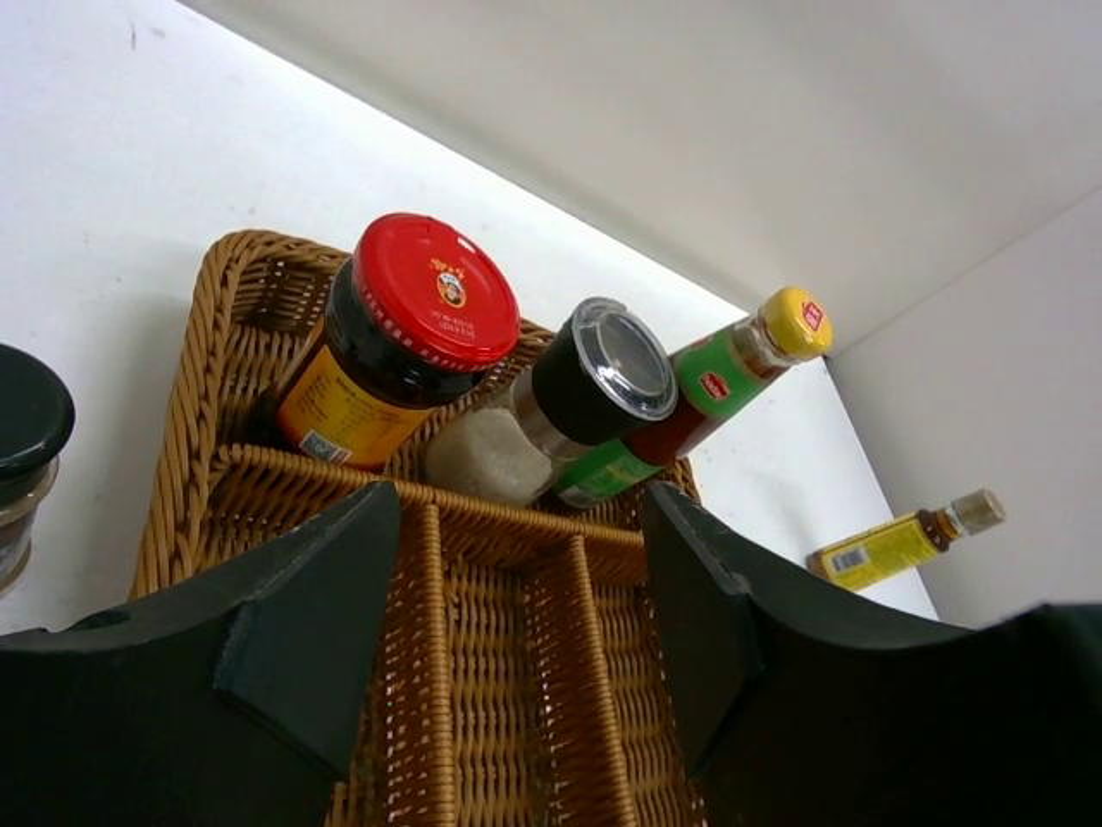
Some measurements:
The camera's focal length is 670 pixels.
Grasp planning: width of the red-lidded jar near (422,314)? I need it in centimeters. 5.6 cm
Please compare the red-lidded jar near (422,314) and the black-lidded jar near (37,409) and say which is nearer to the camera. the black-lidded jar
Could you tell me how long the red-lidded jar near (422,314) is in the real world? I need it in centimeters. 10.5 cm
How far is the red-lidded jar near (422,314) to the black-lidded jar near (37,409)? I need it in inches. 4.3 in
